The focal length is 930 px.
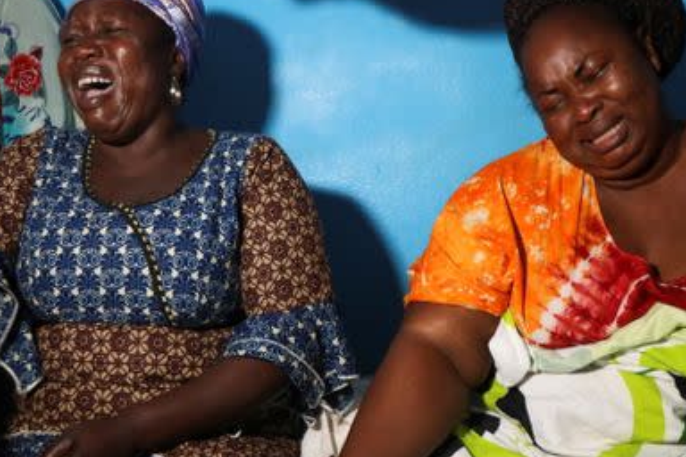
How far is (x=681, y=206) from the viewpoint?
1.34m

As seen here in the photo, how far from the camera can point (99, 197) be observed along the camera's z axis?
5.18 feet

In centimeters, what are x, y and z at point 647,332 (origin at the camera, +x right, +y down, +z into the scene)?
(42, 15, 124)

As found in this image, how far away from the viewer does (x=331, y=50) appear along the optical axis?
6.94 feet

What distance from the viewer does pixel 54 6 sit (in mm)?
2146

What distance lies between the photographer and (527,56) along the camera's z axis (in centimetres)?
134

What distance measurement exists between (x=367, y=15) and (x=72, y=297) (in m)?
0.95

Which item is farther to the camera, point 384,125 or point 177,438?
point 384,125

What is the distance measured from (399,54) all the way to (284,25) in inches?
10.3

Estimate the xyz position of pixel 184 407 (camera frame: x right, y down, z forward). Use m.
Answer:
(-0.23, 0.26, 1.38)

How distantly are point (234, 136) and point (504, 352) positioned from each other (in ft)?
1.98

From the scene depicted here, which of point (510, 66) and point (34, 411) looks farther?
point (510, 66)

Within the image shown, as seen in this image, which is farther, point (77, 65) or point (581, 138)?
point (77, 65)

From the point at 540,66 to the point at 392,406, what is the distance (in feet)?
1.73

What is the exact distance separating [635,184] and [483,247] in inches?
10.0

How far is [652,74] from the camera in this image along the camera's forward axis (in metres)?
1.34

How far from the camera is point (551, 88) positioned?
51.7 inches

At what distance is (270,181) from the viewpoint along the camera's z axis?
1.55 metres

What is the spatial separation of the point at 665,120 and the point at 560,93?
18 centimetres

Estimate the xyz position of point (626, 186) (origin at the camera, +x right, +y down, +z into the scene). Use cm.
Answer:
(43, -6, 138)

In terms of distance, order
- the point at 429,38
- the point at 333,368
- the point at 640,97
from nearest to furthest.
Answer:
the point at 640,97
the point at 333,368
the point at 429,38

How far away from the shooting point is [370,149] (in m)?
2.13

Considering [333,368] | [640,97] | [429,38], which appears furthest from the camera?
[429,38]
